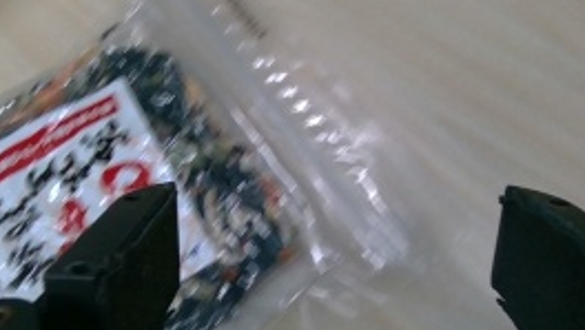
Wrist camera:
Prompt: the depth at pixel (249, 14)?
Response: about 234 mm

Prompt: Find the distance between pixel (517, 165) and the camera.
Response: about 192 mm

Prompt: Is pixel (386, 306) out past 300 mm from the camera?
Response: no

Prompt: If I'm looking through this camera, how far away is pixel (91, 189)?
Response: about 198 mm

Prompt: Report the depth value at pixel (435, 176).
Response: about 194 mm

